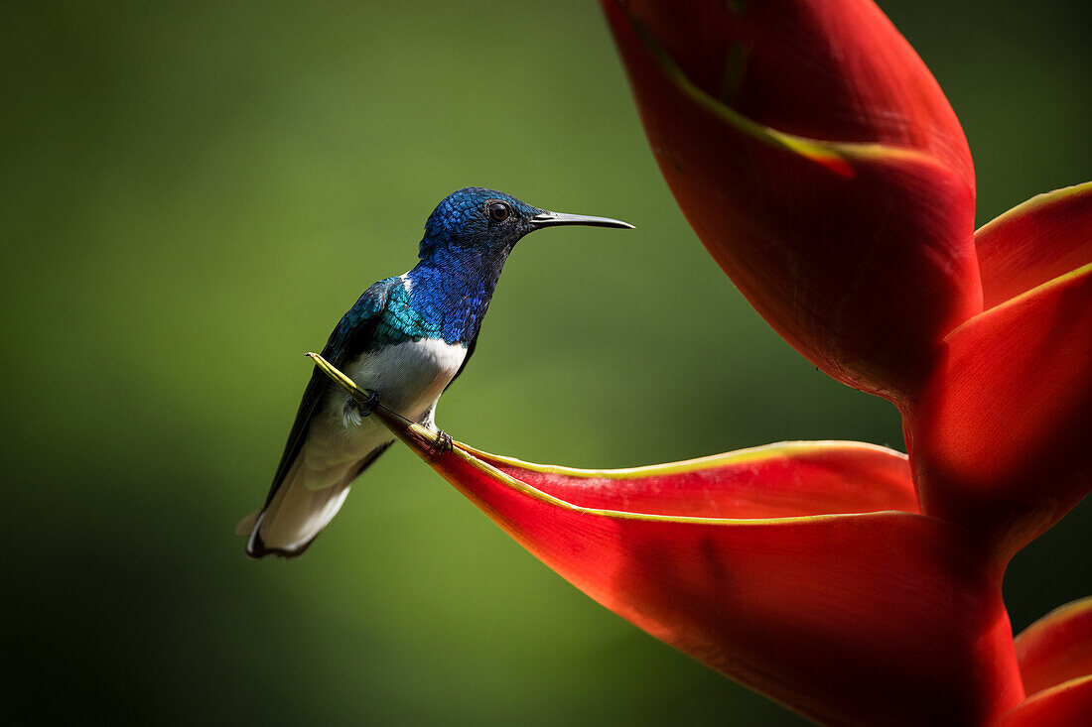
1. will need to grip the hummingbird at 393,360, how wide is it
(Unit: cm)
3.4 centimeters.
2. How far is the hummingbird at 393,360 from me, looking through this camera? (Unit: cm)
29.5 centimeters.
